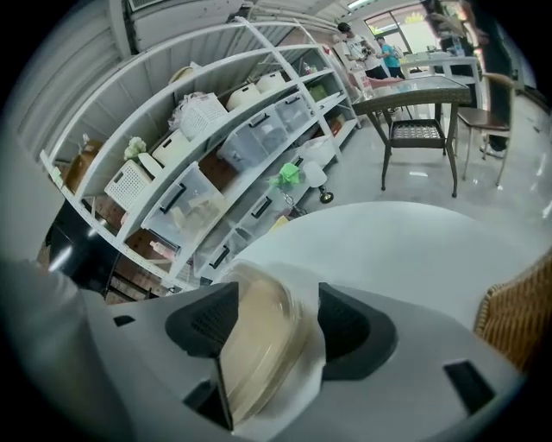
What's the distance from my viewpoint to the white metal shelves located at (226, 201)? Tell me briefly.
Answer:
The white metal shelves located at (226, 201) has a depth from the camera of 28.3 inches.
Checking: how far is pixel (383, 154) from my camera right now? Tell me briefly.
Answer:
The depth of pixel (383, 154) is 41.3 inches.
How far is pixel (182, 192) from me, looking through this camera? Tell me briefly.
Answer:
Pixel (182, 192) is at a depth of 20.8 inches.
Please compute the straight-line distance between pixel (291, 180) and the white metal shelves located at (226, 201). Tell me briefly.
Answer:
Pixel (291, 180) and the white metal shelves located at (226, 201) are 20.9 inches apart.
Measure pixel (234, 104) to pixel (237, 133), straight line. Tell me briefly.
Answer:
Between pixel (234, 104) and pixel (237, 133), the distance is 16.5 inches.
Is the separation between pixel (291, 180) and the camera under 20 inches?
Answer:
Nope
